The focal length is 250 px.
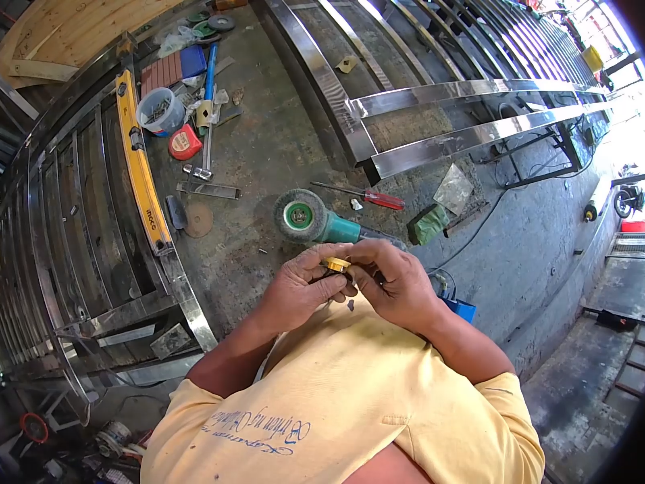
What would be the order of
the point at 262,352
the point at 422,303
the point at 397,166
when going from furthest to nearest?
the point at 397,166
the point at 262,352
the point at 422,303

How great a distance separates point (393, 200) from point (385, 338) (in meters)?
0.352

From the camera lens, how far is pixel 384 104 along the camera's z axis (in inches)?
18.97

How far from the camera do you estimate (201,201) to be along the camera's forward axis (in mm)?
537

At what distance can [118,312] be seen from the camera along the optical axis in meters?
0.462

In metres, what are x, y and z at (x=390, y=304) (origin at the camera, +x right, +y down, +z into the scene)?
(0.077, 0.070, 0.268)

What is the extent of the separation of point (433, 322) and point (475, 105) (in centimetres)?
173.2

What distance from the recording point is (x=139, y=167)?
1.445 feet

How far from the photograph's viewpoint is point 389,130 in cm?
56.5

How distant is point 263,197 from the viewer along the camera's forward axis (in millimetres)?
549

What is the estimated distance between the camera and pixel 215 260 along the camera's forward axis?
0.537 metres

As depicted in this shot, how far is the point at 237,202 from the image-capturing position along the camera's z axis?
0.541 metres

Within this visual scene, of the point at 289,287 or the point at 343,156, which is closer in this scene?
the point at 289,287

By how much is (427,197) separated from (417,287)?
38.9 cm

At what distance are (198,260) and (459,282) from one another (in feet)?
4.690

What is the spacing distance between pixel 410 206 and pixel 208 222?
48.4cm

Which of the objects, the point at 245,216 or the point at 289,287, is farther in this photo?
the point at 245,216

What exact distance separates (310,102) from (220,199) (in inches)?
12.90

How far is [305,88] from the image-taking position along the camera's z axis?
0.548 metres

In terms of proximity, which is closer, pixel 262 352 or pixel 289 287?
pixel 289 287

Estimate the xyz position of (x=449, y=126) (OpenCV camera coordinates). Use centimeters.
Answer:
(36.4, -31.7, 57.8)

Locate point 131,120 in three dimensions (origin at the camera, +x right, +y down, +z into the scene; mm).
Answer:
(-485, -311, 438)

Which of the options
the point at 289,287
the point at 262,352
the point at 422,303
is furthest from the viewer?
the point at 262,352
